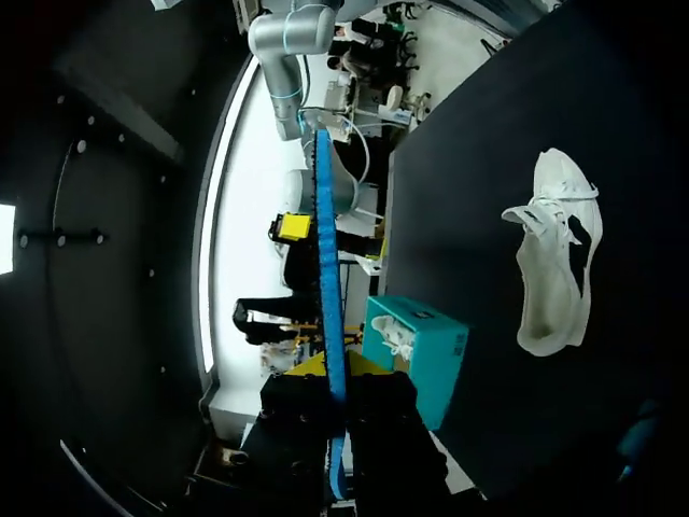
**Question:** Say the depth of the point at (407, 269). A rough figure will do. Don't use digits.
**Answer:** Seventy-eight centimetres

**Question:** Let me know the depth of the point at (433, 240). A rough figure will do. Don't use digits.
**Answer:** Sixty-two centimetres

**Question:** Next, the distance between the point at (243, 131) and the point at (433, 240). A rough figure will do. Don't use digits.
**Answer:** Three hundred fifty-nine centimetres

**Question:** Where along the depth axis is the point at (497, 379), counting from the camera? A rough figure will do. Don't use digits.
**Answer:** Thirty-one centimetres

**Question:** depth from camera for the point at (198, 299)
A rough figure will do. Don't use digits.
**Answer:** Two hundred fifty-nine centimetres

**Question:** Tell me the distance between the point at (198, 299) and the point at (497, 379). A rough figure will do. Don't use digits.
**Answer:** Three hundred nineteen centimetres

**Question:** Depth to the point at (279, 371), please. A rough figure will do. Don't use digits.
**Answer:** Three hundred twenty-three centimetres

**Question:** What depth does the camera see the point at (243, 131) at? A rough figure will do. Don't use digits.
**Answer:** Two hundred ninety-four centimetres

